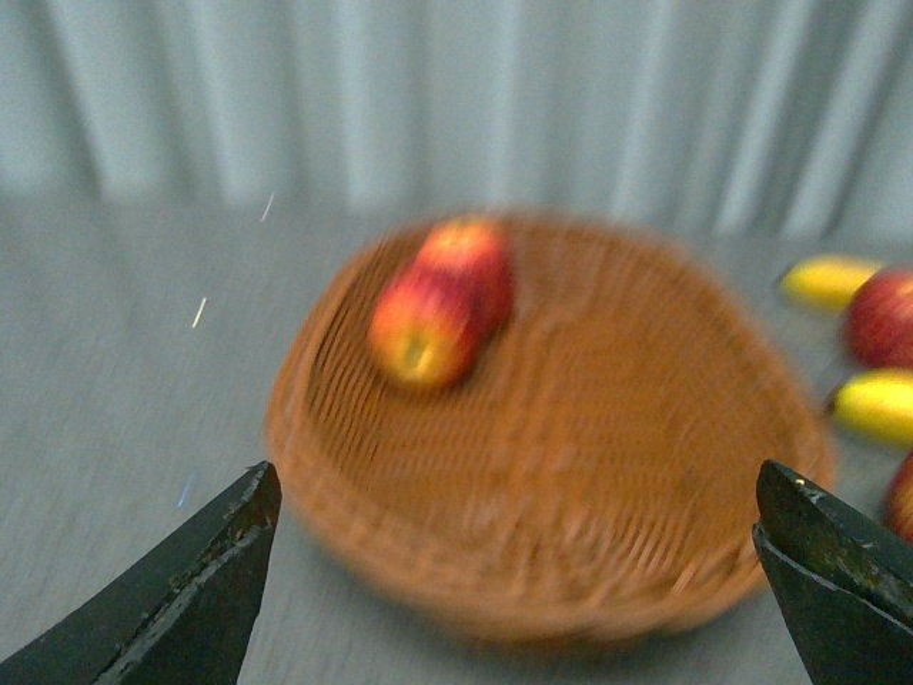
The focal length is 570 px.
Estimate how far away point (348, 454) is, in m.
0.269
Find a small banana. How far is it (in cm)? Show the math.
Pixel: (873, 403)
Edge pixels: (870, 371), (870, 435)
Apparent size = 435 − 371 = 64 px
Actual size ≈ 3.8 cm
Distance = focal length × actual size ÷ apparent size = 570 × 3.8 ÷ 64 = 33.8 cm
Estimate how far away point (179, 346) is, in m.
0.396
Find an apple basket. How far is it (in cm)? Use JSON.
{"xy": [557, 503], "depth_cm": 26.6}
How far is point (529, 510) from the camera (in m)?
0.262
